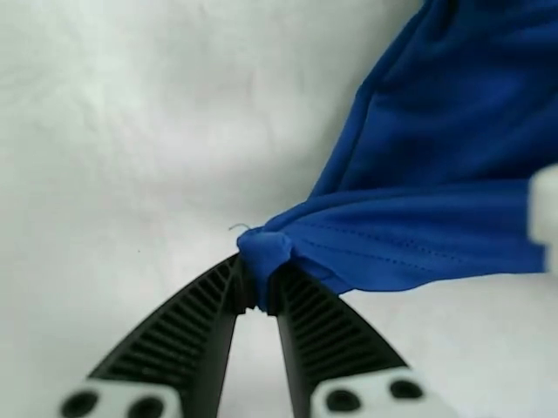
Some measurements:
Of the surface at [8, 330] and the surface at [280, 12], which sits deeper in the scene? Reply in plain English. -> Ranking the surface at [8, 330] and the surface at [280, 12] by depth, the farther comes out as the surface at [8, 330].
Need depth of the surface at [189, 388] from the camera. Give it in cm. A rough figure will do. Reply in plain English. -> Looking through the camera, the surface at [189, 388] is about 8 centimetres away.
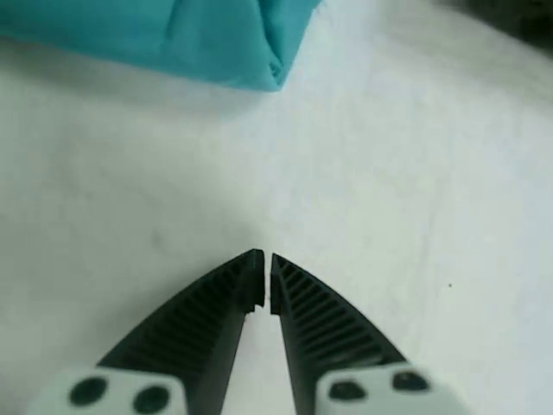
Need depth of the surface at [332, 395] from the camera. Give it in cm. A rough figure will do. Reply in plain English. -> Looking through the camera, the surface at [332, 395] is about 7 centimetres away.
